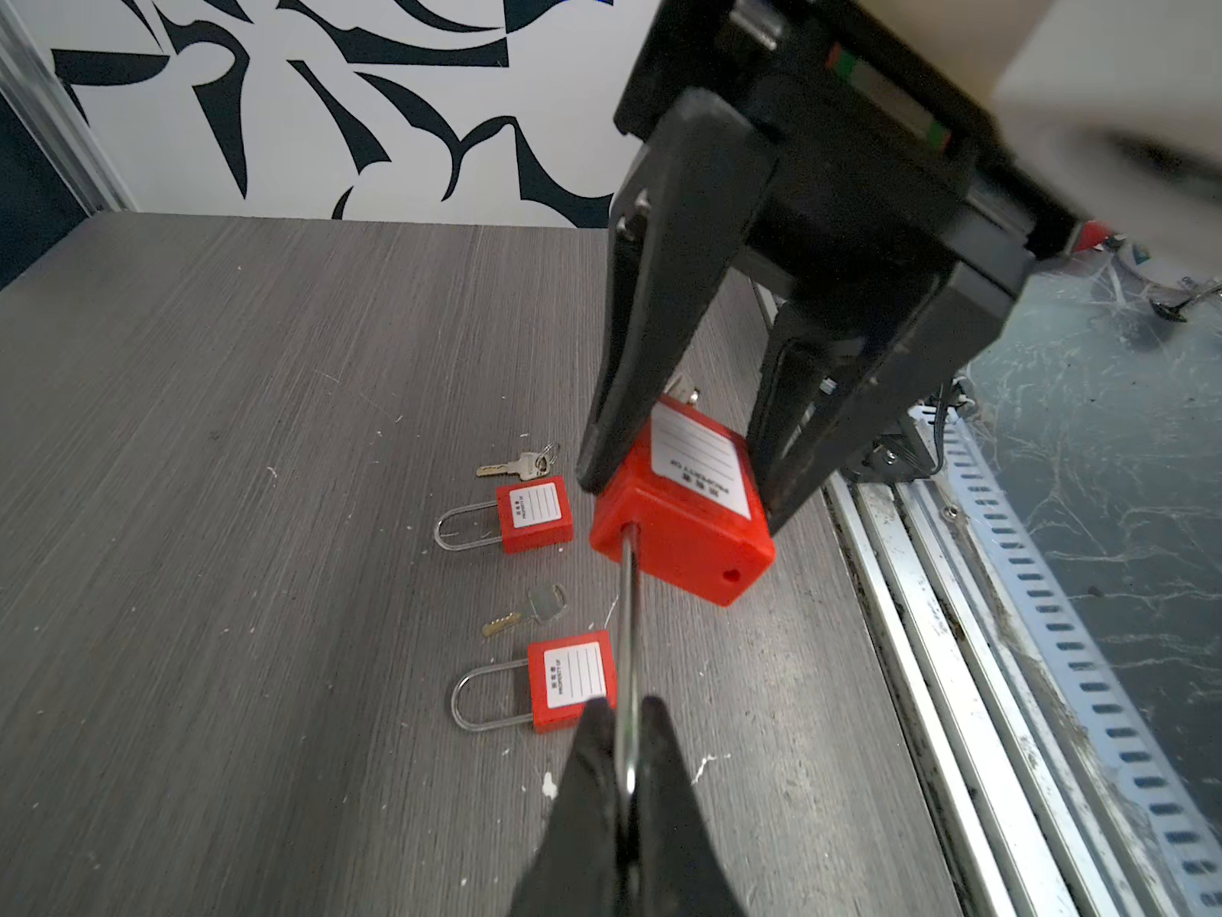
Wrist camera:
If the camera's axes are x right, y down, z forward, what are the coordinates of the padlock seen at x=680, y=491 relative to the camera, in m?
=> [0.013, 0.011, 0.114]
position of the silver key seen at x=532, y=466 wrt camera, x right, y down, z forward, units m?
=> [-0.064, 0.019, 0.373]
